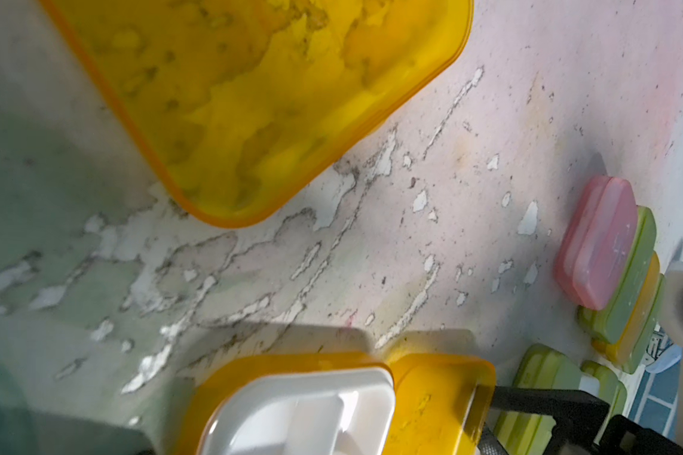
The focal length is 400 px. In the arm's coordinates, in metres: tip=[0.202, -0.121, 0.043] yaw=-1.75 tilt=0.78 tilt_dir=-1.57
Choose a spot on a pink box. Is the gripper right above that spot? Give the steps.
Pink box: at (592, 259)
Spot straight below the gripper: (302, 403)
Offset right in the picture ~ 0.205 m
Offset up in the picture ~ -0.020 m, ignoring height (the point only appears above the landing spot because of the viewpoint)
Picture right, in the arm's axes = (cos(yaw), sin(yaw)) = (cos(-1.75), sin(-1.75)) = (-0.178, -0.984)
Picture up, in the arm's axes = (-sin(yaw), cos(yaw)) = (0.984, -0.178)
Move = offset right * picture right + offset up * picture up = 0.205 * (-0.178, -0.984) + (-0.020) * (0.984, -0.178) = (-0.056, -0.198) m
Target = tip + move = (0.202, -0.121) + (-0.056, -0.198) = (0.146, -0.319) m
Length of the move = sqrt((-0.056)**2 + (-0.198)**2) = 0.206 m
Lined up (within 0.02 m)? 0.206 >= 0.02, so no
